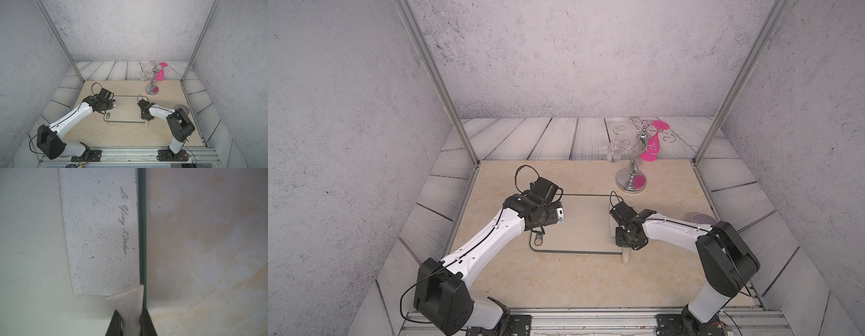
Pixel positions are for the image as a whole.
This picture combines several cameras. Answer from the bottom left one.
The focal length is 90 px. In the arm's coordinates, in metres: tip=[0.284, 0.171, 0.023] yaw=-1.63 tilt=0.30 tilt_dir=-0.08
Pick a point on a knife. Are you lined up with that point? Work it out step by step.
Knife: pixel (100, 233)
Where the gripper would land: (133, 308)
Gap right in the image: about -0.029 m
Gap up in the image: about 0.068 m
Image right, in the arm's axes = (cos(yaw), sin(yaw)) = (cos(-1.63), sin(-1.63)) = (-0.059, -0.998)
Image up, in the arm's axes = (-sin(yaw), cos(yaw)) = (0.998, -0.059)
Move = gap right * image right + gap up * image up = -0.029 * (-0.059, -0.998) + 0.068 * (0.998, -0.059) = (0.070, 0.025) m
Goal = tip + move = (0.284, 0.171) + (0.070, 0.025) = (0.354, 0.196) m
Distance to move = sqrt(0.070^2 + 0.025^2) = 0.074 m
Lined up (within 0.02 m)? 0.074 >= 0.02, so no
